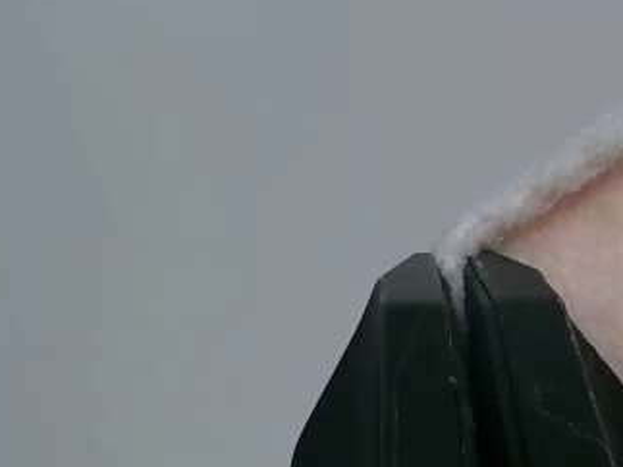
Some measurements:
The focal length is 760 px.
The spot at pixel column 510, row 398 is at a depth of 6.6 centimetres.
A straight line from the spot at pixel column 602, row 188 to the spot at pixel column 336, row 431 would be 4.7 centimetres long.
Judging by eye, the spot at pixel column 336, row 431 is 7.1 centimetres from the camera.
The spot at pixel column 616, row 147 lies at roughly 9.3 centimetres from the camera.
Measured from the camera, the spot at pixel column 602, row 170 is 9.2 centimetres away.
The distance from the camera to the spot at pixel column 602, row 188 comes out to 9.2 centimetres.
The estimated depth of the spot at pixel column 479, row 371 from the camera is 7.2 centimetres.
